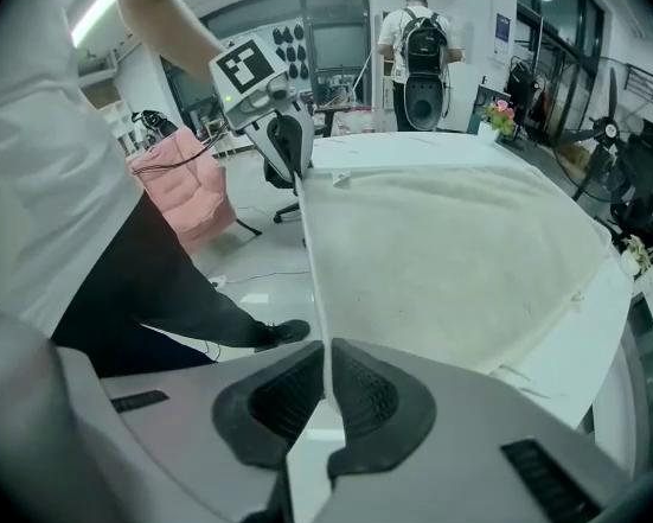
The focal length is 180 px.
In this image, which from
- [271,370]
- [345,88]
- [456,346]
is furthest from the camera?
[345,88]

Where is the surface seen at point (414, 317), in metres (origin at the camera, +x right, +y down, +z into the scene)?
(0.074, 0.048, 0.141)

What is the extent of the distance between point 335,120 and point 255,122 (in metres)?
2.575

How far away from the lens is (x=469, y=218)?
0.207 meters

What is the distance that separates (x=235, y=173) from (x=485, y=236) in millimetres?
2642

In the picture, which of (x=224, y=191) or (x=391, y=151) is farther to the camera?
(x=224, y=191)

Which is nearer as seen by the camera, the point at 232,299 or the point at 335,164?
the point at 335,164

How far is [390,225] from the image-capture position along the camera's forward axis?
19.4cm

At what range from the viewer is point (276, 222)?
1.375 m

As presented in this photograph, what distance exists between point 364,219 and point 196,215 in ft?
3.627

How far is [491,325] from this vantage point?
4.89 inches

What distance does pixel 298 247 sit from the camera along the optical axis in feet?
3.935

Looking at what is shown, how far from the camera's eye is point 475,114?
1.601 metres

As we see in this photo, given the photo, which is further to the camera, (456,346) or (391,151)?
(391,151)

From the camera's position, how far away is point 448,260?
16.6 centimetres

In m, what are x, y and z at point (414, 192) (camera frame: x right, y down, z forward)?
(0.134, -0.104, 0.246)

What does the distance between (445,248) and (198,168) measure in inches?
56.90

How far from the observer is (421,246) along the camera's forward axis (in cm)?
17.2

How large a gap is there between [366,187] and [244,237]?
1.265 meters

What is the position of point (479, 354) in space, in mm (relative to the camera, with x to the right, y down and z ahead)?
(128, 81, 115)

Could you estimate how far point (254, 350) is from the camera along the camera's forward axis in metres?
0.802

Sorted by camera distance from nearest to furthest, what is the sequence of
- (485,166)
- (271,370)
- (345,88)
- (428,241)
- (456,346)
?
(271,370)
(456,346)
(428,241)
(485,166)
(345,88)

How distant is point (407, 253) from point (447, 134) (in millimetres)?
588
